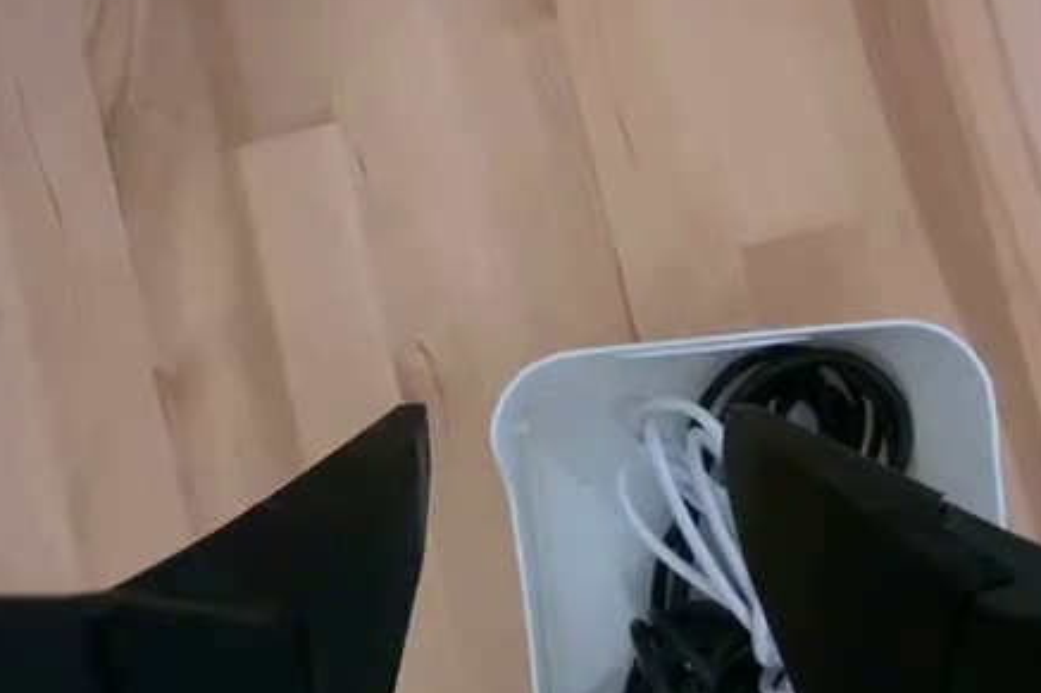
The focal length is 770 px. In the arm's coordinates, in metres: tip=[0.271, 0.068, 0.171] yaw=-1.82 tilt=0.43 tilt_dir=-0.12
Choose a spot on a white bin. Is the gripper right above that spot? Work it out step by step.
White bin: at (563, 441)
Where the gripper would land: (569, 382)
Gap right in the picture ≈ -0.002 m
Gap up in the picture ≈ -0.022 m
Picture right, in the arm's axes = (cos(yaw), sin(yaw)) = (cos(-1.82), sin(-1.82)) = (-0.247, -0.969)
Picture up, in the arm's axes = (-sin(yaw), cos(yaw)) = (0.969, -0.247)
Move = gap right × picture right + gap up × picture up = -0.002 × (-0.247, -0.969) + (-0.022) × (0.969, -0.247) = (-0.021, 0.007) m
Target = tip + move = (0.271, 0.068) + (-0.021, 0.007) = (0.250, 0.075) m
Distance to move = √((-0.021)² + 0.007²) = 0.022 m
Lined up (within 0.02 m)? 0.022 ≥ 0.02, so no
